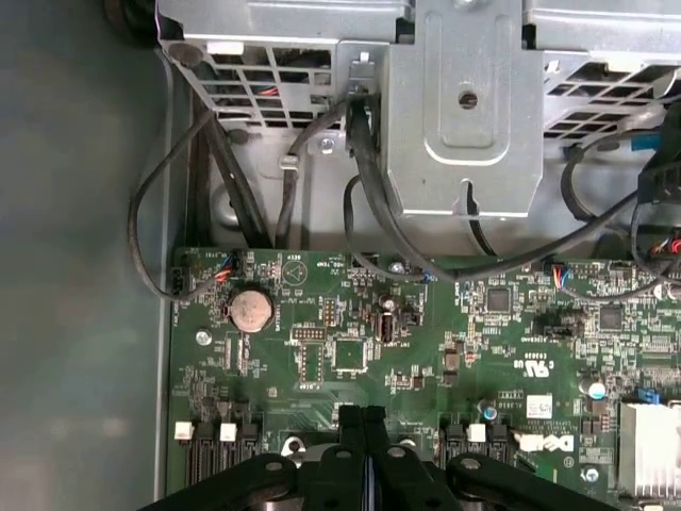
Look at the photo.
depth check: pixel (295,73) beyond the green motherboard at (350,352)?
no

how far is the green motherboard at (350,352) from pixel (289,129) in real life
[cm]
roughly 11.8 centimeters

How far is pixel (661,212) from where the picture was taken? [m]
roughly 0.224 meters

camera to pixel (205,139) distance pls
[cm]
roughly 22.1 centimeters

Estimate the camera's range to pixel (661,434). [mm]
roughly 202 millimeters

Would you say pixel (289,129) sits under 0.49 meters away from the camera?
yes

